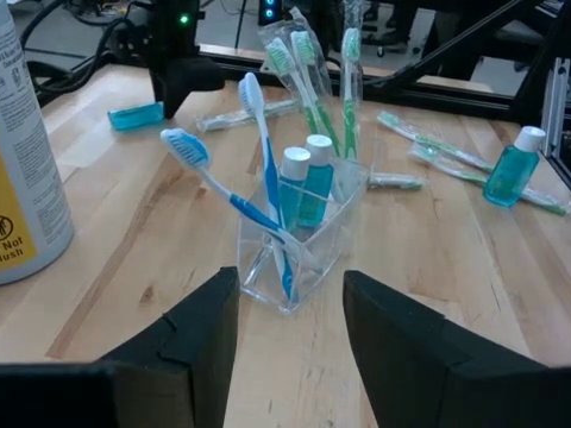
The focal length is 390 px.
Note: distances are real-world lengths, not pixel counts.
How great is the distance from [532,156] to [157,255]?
1.318 feet

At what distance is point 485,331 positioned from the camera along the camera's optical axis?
323 millimetres

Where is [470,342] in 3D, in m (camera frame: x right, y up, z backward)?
(0.031, -0.022, -0.067)

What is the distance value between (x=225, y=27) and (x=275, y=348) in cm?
385.0

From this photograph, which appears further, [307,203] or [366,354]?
[307,203]

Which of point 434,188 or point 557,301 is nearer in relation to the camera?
point 557,301

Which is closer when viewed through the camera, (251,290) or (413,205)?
(251,290)

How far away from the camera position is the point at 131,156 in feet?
1.500

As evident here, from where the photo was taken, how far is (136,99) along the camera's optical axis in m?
0.582

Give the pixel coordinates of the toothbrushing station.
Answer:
(311,243)

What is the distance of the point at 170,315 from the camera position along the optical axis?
0.075 metres

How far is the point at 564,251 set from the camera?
41.6 centimetres

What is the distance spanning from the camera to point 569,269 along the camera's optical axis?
395 mm

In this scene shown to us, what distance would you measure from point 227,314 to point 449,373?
0.045 meters

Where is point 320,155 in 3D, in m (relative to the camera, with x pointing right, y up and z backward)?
(0.029, 0.050, -0.330)

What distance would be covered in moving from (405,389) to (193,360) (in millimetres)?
40

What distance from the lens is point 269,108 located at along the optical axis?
58.5 centimetres

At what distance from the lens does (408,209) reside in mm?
439
